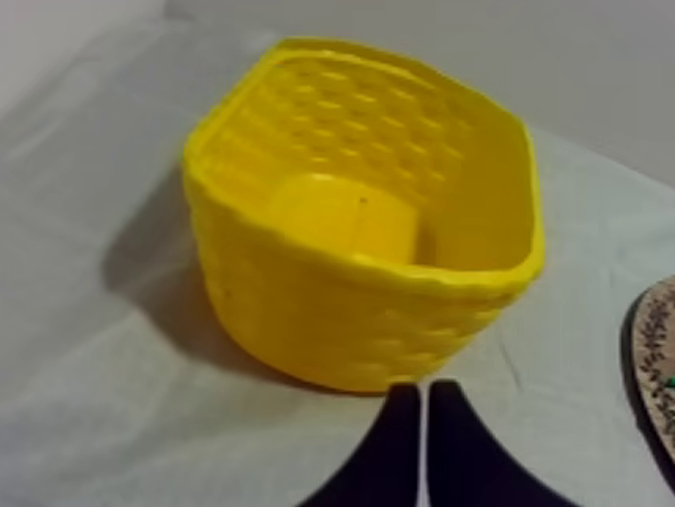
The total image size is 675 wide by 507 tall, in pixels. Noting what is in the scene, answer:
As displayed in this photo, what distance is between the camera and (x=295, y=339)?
1.002 feet

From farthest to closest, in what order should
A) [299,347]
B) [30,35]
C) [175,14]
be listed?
[175,14]
[30,35]
[299,347]

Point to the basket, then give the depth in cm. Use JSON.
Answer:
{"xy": [354, 221], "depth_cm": 45.7}

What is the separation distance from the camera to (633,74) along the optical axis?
0.62 m

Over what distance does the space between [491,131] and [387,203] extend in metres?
0.10

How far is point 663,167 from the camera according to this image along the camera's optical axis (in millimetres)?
665

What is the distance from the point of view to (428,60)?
2.223 ft

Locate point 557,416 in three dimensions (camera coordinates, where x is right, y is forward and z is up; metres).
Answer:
(0.137, 0.356, -0.103)

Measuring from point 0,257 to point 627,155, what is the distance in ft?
2.18

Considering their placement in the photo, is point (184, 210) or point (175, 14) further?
point (175, 14)

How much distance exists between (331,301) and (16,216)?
263mm

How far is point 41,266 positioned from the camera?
36.7cm

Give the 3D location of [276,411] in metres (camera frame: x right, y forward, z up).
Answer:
(-0.034, 0.322, -0.085)

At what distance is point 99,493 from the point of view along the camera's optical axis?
0.26 metres

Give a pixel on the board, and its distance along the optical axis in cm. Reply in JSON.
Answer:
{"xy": [661, 339], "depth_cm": 41.7}

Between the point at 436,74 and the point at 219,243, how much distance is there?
0.747ft

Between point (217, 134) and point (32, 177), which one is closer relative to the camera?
point (217, 134)

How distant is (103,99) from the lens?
1.722ft

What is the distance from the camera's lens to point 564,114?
672mm
